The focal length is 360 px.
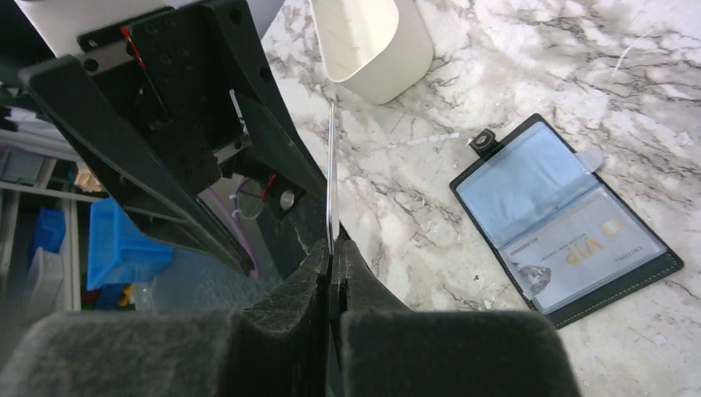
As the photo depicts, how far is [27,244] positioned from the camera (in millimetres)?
2072

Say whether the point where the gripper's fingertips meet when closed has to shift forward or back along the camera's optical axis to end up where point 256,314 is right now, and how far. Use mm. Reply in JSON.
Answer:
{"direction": "back", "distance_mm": 77}

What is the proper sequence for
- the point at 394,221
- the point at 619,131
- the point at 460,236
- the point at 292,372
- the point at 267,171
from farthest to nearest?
the point at 267,171
the point at 394,221
the point at 460,236
the point at 619,131
the point at 292,372

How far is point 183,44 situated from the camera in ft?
0.612

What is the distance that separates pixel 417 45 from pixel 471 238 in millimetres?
206

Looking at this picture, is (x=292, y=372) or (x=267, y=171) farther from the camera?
(x=267, y=171)

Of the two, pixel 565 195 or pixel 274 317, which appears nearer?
pixel 274 317

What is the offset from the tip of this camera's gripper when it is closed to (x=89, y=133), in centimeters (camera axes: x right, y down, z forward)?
(-10.7, -4.7, 0.3)

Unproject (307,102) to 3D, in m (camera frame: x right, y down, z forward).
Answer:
(-0.069, -0.149, 0.545)

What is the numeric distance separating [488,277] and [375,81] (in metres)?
0.231

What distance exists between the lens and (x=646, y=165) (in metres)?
0.262

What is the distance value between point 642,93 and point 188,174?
333 mm

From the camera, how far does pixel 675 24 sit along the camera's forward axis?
26.6 cm

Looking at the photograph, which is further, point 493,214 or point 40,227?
point 40,227

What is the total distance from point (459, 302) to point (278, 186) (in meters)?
0.319

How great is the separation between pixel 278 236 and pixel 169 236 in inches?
12.99

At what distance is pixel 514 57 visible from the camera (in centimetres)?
34.3

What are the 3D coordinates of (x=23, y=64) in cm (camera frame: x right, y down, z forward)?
(-17.9, -7.4, 19.3)

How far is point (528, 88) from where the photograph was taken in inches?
12.96

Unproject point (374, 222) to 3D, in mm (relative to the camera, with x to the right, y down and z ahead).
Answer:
(25, 25, 421)

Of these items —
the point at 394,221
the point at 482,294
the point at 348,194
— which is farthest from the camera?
the point at 348,194

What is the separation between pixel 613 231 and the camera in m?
0.260

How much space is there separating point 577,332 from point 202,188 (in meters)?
0.292

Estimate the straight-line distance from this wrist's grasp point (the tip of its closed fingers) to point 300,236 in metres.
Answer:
0.357

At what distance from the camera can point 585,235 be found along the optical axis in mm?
271

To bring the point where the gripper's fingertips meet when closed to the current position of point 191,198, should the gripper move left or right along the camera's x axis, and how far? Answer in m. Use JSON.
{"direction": "left", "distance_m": 0.071}

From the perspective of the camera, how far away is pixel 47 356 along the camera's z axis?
31 millimetres
